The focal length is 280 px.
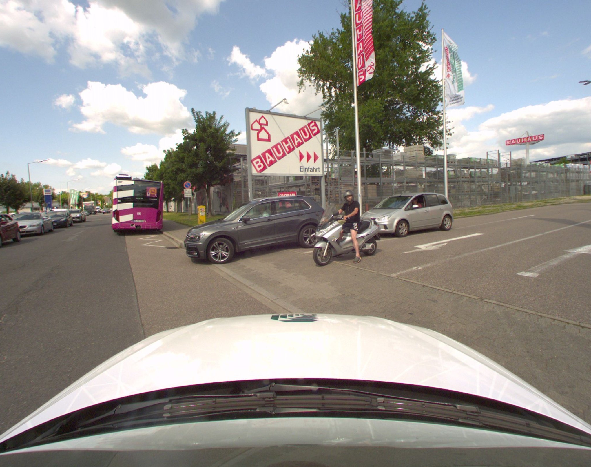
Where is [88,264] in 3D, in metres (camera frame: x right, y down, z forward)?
(-5.57, 0.81, 7.52)

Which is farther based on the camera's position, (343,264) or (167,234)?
(167,234)

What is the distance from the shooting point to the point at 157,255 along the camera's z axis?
8919 mm

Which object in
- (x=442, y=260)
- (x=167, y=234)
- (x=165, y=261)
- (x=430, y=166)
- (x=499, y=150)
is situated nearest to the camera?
(x=442, y=260)

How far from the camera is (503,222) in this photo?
1307 cm

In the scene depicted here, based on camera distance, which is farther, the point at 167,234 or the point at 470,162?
the point at 470,162

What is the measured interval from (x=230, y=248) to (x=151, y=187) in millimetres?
10082

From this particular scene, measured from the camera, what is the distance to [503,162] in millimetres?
27441

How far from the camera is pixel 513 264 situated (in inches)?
221

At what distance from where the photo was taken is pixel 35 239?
14.6m

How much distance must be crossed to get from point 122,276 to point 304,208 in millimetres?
5076

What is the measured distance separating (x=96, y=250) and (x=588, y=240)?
15116mm

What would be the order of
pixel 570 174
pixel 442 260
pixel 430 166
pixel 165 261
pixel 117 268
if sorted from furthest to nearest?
1. pixel 570 174
2. pixel 430 166
3. pixel 165 261
4. pixel 117 268
5. pixel 442 260

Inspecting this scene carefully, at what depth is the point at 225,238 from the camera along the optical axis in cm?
766

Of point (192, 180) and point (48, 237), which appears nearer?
point (48, 237)

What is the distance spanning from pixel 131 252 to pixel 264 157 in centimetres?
657

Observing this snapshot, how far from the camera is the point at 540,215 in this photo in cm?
1546

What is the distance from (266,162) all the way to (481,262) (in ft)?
30.7

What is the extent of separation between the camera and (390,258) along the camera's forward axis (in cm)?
664

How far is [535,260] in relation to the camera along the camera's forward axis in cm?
582

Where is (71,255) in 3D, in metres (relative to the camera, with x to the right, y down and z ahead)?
(-7.34, 0.69, 9.13)

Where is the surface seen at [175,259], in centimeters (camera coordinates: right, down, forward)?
(-361, 74, 843)

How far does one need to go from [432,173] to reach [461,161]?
2678mm
